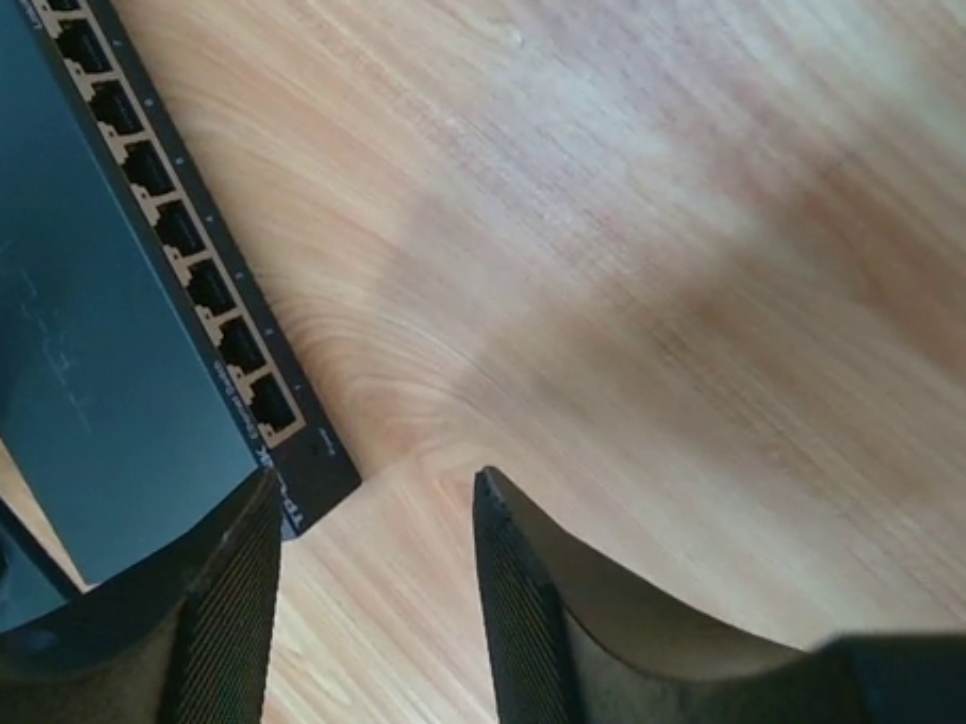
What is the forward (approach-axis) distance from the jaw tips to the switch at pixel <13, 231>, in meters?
0.071 m.
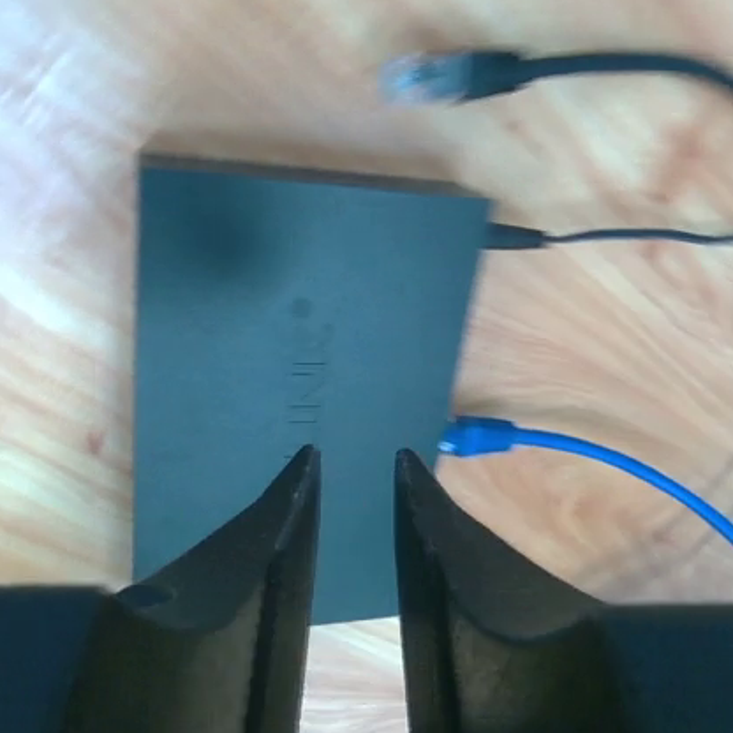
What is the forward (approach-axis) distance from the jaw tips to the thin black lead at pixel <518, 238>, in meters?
0.091 m.
